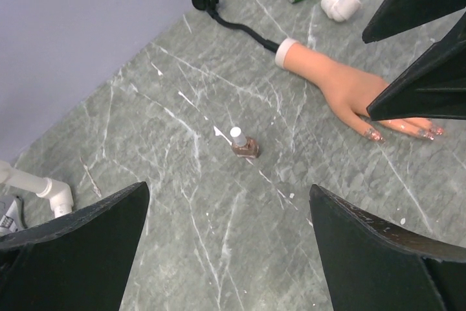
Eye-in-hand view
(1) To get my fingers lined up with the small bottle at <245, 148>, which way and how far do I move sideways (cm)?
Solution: right: 1.2 centimeters
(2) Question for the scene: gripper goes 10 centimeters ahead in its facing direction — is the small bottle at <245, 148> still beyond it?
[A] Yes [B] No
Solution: A
